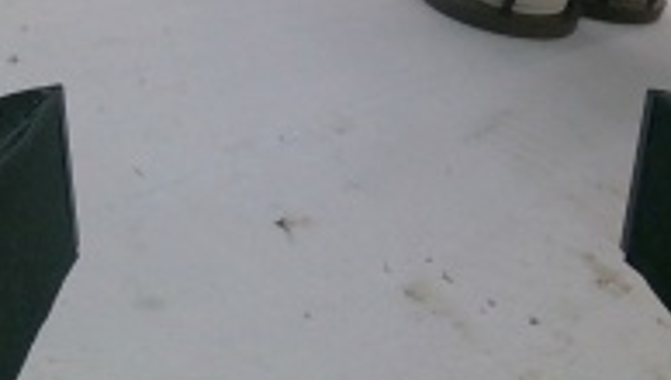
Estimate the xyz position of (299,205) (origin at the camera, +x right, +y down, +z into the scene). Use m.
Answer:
(-0.014, 0.005, 0.276)

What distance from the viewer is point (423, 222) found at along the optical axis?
0.282 m

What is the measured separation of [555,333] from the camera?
0.247m

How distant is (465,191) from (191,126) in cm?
11.4

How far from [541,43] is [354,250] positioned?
0.263 m

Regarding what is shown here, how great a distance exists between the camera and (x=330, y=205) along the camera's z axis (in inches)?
11.03

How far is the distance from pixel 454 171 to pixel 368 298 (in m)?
0.096

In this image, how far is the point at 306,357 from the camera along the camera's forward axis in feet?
0.709

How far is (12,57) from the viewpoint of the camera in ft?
1.069

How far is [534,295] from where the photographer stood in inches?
10.23

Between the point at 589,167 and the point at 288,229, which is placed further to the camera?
the point at 589,167

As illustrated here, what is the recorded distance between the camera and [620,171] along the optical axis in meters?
0.348

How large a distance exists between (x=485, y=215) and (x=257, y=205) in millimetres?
89

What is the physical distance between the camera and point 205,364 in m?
0.206

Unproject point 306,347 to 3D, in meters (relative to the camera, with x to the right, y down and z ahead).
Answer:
(-0.009, 0.045, 0.219)

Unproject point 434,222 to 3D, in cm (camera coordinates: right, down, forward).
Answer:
(3.6, 1.2, 28.4)

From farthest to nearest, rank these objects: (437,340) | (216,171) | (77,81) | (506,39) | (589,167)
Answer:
1. (506,39)
2. (589,167)
3. (77,81)
4. (216,171)
5. (437,340)

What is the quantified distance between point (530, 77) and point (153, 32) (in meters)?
0.206

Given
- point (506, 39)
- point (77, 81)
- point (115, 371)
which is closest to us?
point (115, 371)

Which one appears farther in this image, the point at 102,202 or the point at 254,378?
the point at 102,202

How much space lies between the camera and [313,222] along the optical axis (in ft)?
0.881

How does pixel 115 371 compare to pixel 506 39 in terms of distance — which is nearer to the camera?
pixel 115 371
